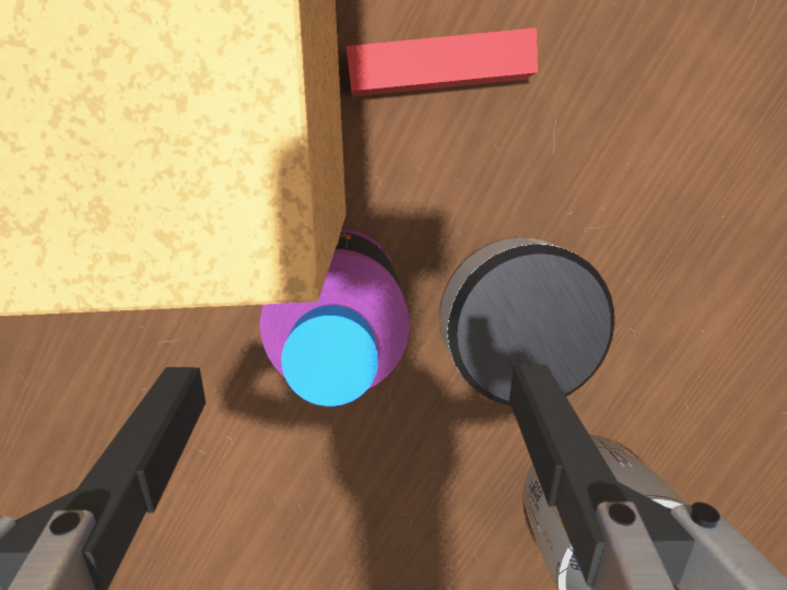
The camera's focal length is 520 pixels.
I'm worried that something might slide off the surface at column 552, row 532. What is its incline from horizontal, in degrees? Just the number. 89
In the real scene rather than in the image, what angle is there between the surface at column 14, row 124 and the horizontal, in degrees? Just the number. 0
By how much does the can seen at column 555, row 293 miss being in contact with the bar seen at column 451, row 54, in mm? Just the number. 79
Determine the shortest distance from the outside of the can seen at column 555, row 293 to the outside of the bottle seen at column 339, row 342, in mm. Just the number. 26
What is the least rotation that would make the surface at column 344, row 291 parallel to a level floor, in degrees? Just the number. 57
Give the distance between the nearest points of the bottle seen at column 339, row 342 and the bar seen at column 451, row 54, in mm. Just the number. 66
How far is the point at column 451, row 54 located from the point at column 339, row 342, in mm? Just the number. 155
